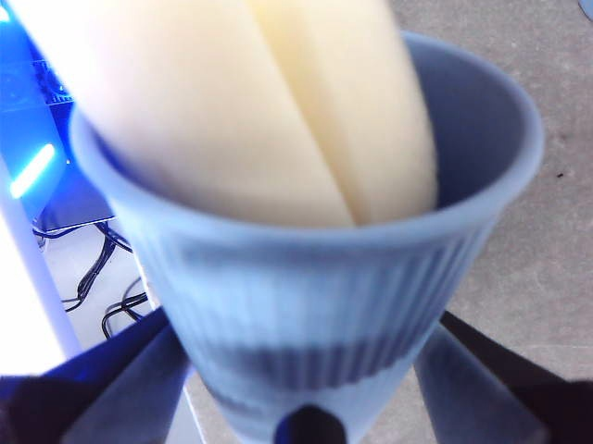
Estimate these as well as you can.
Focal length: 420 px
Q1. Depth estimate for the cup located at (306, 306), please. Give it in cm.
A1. around 7.0 cm

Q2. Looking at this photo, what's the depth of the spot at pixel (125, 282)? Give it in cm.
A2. around 86.1 cm

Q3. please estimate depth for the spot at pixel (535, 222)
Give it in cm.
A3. around 26.9 cm

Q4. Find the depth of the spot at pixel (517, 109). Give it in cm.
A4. around 7.6 cm

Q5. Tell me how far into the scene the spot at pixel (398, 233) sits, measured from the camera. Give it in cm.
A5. around 6.3 cm

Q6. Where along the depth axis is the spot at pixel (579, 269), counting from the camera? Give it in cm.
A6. around 29.5 cm

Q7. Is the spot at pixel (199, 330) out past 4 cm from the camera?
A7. yep

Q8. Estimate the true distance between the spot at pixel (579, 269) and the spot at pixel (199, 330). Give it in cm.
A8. around 30.3 cm

